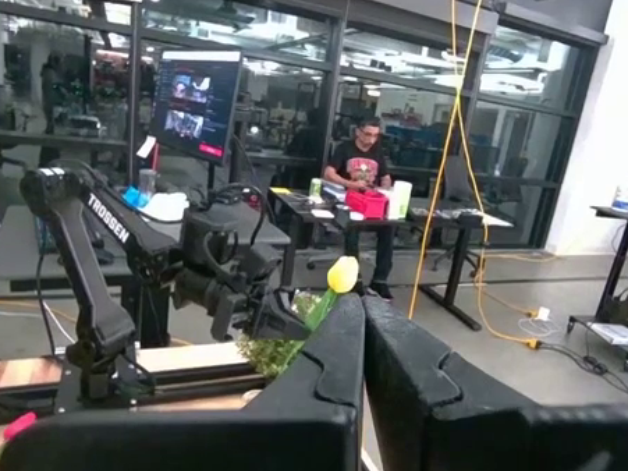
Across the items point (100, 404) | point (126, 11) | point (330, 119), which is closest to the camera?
point (100, 404)

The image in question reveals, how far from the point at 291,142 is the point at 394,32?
1.316m

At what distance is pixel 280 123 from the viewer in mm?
3753

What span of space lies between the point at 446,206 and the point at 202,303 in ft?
8.864

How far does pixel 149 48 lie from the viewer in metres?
3.286

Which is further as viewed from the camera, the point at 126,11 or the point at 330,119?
the point at 330,119

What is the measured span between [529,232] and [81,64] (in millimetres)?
4972

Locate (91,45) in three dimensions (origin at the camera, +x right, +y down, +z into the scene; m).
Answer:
(-1.574, -1.344, 3.190)

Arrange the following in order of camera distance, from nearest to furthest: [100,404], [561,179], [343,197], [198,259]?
[198,259] → [100,404] → [343,197] → [561,179]

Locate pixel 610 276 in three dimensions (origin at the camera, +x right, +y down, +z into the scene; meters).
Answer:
(2.238, 0.309, 3.323)

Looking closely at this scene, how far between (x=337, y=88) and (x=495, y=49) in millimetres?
1830

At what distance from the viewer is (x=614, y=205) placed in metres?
3.052

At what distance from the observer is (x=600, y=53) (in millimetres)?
4779

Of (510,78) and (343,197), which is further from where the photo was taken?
(510,78)

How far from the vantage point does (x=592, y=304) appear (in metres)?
3.902

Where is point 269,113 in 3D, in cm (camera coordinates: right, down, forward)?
(-36.4, -100.1, 370.2)

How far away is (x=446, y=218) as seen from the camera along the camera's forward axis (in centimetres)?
284.2

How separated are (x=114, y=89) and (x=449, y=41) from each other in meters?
2.829

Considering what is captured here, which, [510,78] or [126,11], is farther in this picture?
[510,78]

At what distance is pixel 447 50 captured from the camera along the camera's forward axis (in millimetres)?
4091

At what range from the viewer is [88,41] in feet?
10.427

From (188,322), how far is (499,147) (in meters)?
3.813

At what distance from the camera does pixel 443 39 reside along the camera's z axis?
3959 millimetres
